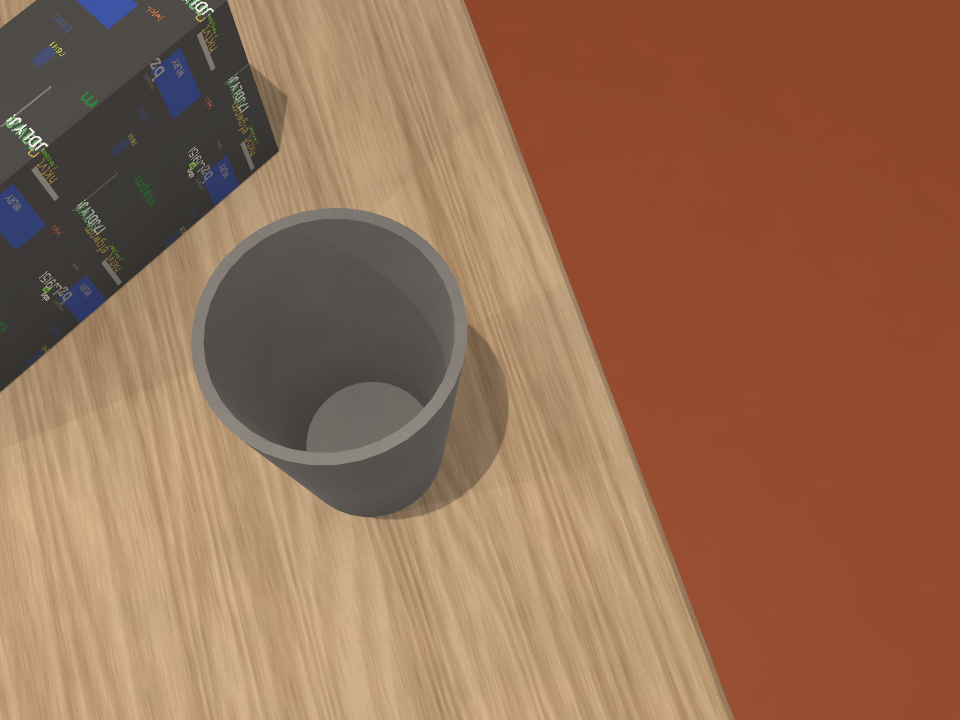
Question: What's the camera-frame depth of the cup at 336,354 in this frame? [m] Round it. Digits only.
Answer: 0.36

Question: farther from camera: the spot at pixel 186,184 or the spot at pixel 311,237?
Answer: spot at pixel 186,184

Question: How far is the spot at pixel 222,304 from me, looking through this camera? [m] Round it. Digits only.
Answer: 0.29

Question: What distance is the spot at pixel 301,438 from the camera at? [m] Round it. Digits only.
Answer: 0.37

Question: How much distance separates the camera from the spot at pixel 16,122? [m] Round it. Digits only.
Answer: 0.32

